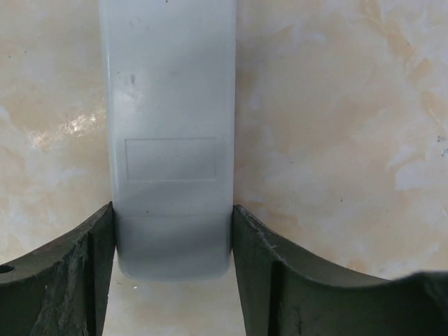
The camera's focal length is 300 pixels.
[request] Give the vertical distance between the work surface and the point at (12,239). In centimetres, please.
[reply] Its height is 0.0 cm.
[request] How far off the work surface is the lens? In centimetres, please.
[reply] The camera is at 14.3 cm.
